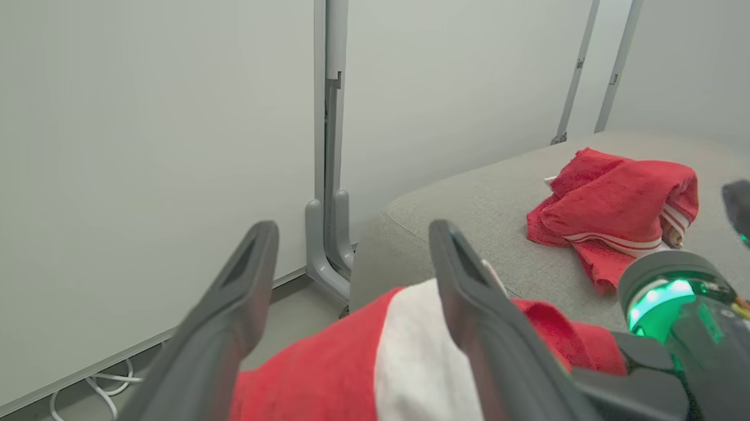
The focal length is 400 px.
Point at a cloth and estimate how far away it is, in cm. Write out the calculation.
Pixel: (621, 206)
Edge pixels: (580, 258), (656, 161)
Span in the image = sqrt((656 - 580)**2 + (258 - 161)**2) = 123 px
True span ~ 13.4 cm
Distance from the camera = focal length * true span / span in the image = 400 * 13.4 / 123 = 43.6 cm
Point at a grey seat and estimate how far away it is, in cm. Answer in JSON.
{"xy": [486, 198], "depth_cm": 61.6}
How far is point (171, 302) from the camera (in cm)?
70.2
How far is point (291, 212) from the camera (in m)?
0.821
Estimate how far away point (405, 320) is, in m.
0.130
